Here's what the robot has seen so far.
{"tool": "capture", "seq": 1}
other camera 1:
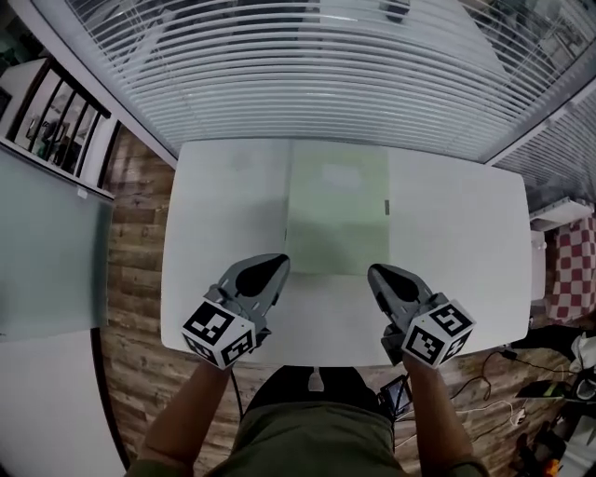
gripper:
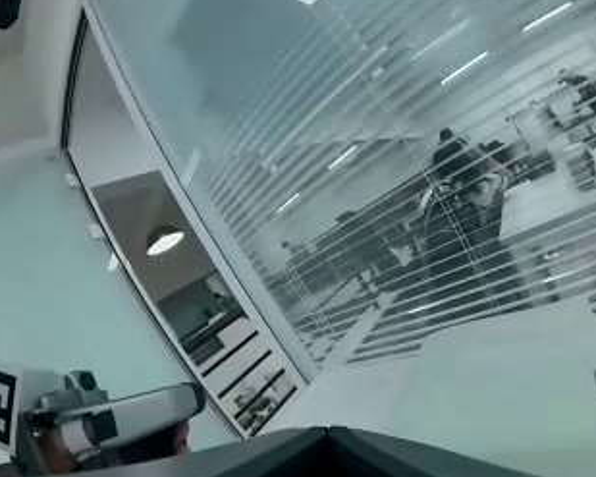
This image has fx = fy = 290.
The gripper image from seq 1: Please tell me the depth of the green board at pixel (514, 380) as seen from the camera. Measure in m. I'd say 0.214m.
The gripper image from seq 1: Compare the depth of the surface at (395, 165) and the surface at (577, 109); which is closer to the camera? The surface at (577, 109) is the nearer one.
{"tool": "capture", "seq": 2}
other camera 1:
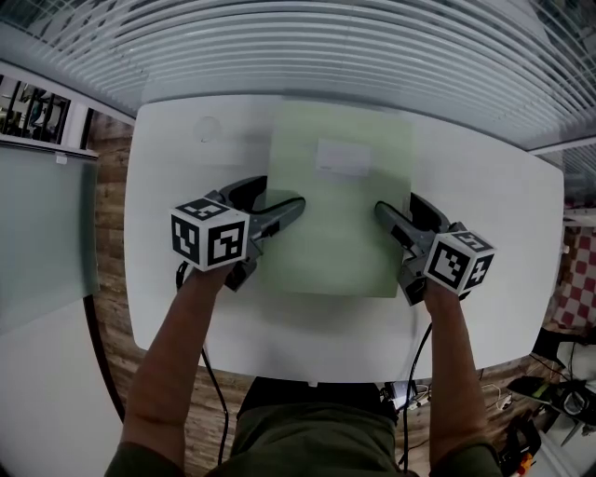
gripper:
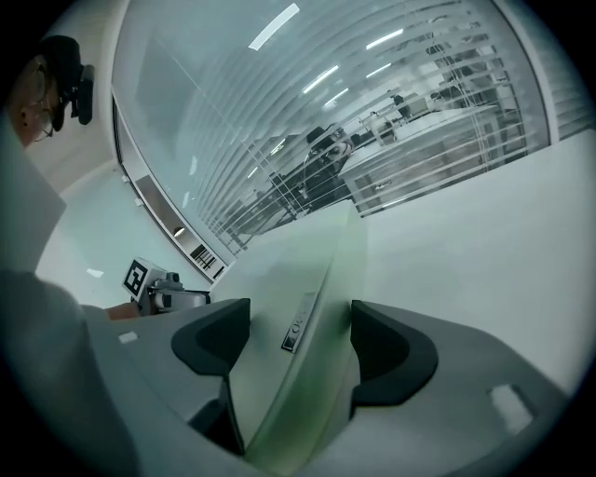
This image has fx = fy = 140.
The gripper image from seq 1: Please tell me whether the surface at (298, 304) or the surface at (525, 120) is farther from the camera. the surface at (298, 304)
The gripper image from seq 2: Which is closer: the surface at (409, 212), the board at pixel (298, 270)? The board at pixel (298, 270), it seems.
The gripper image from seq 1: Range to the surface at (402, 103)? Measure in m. Approximately 0.399m.
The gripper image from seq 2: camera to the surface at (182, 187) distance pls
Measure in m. Its depth is about 0.441m.
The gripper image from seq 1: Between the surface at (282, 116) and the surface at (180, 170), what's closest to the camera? The surface at (282, 116) is the nearer one.
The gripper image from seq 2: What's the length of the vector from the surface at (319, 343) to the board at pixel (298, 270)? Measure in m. Looks like 0.055m.
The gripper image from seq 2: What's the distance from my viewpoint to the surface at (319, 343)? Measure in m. 0.066m.
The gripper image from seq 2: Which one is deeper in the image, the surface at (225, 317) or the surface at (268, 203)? The surface at (268, 203), by depth.
